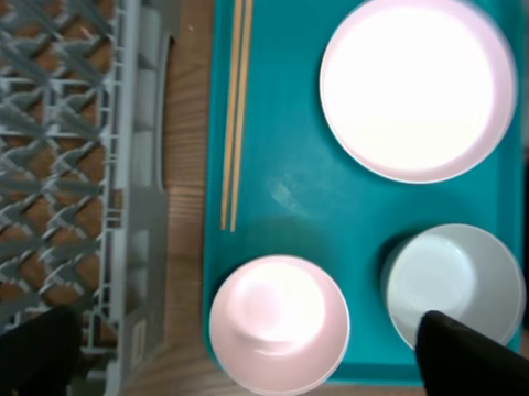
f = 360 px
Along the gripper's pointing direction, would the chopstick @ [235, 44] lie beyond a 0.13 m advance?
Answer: yes
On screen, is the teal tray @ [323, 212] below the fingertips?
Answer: no
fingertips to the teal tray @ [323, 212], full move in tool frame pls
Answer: 0.072 m right, 0.097 m down, 0.242 m forward
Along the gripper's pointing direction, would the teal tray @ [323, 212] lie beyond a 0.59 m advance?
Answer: no
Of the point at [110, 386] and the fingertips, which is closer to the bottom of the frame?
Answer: the point at [110, 386]
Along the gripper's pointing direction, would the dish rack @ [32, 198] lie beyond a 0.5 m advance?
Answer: no
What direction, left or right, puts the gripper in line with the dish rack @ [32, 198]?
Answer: left
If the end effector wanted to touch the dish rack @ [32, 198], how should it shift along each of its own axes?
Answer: 0.209 m left, 0.078 m down, 0.235 m forward
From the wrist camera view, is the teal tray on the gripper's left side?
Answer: no
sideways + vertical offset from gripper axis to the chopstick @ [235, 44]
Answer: 0.015 m left, 0.054 m up
